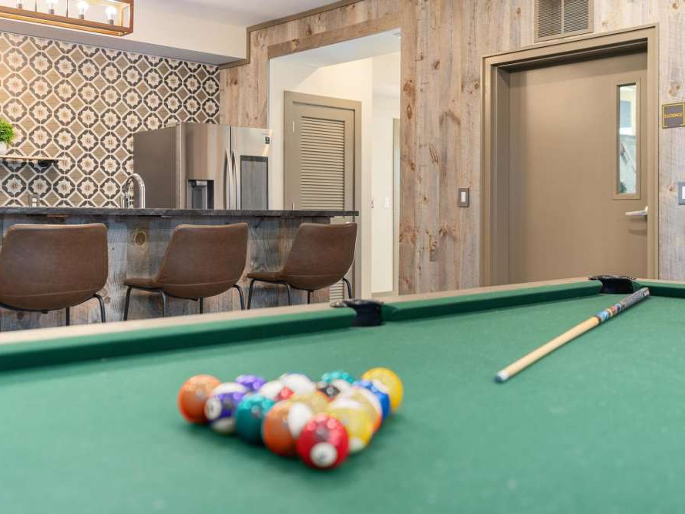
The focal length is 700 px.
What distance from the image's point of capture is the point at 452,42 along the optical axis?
4654 millimetres

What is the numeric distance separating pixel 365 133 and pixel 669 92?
138 inches

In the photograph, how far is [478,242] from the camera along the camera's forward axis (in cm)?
452

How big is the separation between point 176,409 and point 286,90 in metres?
5.59

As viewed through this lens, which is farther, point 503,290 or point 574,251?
point 574,251

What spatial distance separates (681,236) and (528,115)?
1.33 m

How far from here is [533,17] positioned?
4.22m

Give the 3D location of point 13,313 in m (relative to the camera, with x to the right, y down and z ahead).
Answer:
(-1.53, 0.26, 3.29)

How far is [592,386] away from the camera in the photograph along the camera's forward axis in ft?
3.58

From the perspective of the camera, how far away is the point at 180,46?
6035 millimetres

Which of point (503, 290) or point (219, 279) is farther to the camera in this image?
point (219, 279)

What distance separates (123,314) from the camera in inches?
140

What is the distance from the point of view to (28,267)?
115 inches

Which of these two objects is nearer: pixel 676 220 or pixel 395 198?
pixel 676 220

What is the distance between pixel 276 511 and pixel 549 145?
4.12 meters

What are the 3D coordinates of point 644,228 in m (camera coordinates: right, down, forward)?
(1.69, -0.16, 3.90)

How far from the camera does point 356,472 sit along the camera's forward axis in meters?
0.72

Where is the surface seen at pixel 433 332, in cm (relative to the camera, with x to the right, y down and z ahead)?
(21, 17, 158)

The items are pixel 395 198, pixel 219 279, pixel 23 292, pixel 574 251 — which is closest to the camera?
pixel 23 292

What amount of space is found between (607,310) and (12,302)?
2353 mm

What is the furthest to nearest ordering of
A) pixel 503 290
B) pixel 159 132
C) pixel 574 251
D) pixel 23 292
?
pixel 159 132 > pixel 574 251 > pixel 23 292 > pixel 503 290

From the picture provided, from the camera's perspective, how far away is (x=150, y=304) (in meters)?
3.69

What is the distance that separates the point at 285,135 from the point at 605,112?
3.01 m
